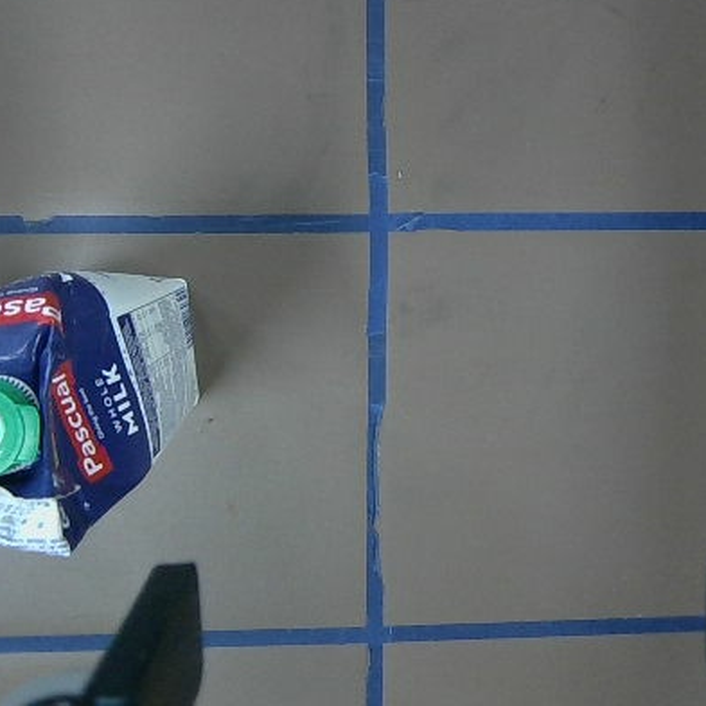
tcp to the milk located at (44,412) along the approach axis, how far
11.4 centimeters
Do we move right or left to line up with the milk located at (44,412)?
left
